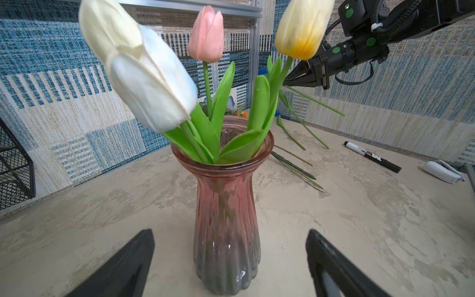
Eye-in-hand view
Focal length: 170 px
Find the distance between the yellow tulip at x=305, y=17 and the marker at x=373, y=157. 21 inches
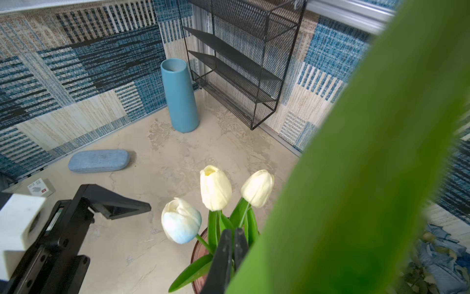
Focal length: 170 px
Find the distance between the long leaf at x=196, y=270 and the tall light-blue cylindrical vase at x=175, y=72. 16 inches
